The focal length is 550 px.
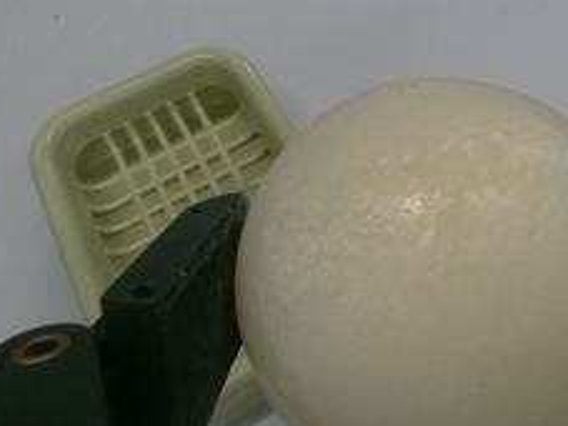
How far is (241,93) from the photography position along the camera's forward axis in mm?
209

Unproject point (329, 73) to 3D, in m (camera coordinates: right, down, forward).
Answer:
(0.021, -0.061, 0.239)

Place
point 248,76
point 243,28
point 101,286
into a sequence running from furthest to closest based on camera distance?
1. point 243,28
2. point 248,76
3. point 101,286

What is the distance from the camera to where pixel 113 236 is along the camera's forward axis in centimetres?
20.2

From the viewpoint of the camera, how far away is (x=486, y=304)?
0.068m

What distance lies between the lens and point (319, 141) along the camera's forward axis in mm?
83

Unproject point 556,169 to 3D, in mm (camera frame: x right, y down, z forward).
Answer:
(39, -6, 72)

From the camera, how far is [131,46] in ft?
0.864

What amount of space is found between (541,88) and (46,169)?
195 millimetres

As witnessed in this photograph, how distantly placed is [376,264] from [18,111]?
22.9cm

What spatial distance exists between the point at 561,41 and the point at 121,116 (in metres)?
0.189

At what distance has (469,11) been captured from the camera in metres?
0.241

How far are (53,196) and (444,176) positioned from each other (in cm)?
15.8

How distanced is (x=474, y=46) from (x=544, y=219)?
186 mm

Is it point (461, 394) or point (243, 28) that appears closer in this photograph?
point (461, 394)

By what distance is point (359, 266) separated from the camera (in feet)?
0.240

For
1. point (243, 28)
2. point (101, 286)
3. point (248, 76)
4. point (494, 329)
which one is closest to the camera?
point (494, 329)

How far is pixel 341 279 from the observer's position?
0.242 feet

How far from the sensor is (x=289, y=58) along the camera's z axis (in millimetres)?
246

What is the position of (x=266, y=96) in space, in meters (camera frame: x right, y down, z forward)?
(-0.005, -0.042, 0.200)

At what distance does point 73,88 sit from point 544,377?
241 mm

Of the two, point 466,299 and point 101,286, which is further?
point 101,286

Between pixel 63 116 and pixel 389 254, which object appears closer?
pixel 389 254
